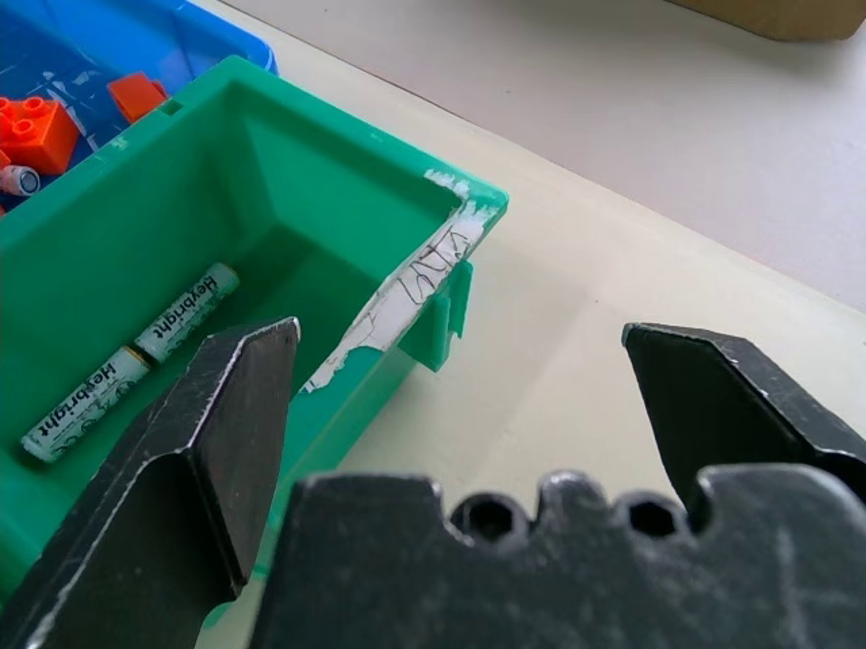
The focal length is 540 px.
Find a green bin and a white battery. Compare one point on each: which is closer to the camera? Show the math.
Green bin: pixel (284, 195), depth ≈ 22.9 cm
White battery: pixel (83, 409), depth ≈ 19.6 cm
Compare the depths: 19.6 < 22.9
Closer to the camera: white battery
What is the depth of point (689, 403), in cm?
8.1
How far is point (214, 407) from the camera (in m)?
0.064
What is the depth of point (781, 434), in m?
0.062
